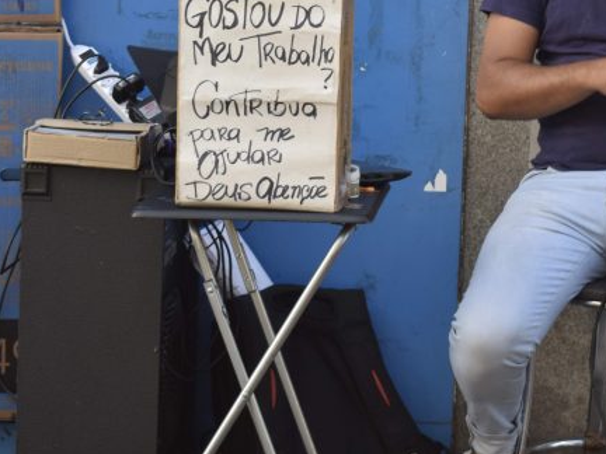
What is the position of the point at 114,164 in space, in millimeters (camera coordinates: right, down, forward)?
(-401, -133, 4179)

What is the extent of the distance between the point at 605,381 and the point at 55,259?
1.37 metres

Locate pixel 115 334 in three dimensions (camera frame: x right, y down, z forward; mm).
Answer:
(-405, 232, 4259)

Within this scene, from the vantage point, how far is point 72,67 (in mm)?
4726

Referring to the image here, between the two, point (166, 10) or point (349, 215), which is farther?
point (166, 10)

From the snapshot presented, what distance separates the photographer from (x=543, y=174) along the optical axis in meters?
4.38

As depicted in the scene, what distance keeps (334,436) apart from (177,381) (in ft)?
1.34

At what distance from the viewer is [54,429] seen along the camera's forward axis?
4.29 metres

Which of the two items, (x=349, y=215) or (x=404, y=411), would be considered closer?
(x=349, y=215)

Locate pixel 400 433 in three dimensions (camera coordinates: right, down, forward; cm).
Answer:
(23, 49, 465)

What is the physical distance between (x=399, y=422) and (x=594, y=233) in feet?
2.45

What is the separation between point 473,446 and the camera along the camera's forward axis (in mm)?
4495

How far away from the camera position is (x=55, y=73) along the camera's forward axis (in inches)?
183

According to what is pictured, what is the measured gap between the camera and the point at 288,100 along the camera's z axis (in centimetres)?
381

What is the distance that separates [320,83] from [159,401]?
875mm

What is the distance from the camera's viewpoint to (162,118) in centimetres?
440

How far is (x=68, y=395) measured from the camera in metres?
4.28

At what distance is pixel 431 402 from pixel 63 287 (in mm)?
1086

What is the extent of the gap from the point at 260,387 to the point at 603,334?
32.6 inches

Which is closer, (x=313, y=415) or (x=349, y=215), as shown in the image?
(x=349, y=215)

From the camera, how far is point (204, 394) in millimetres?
4763
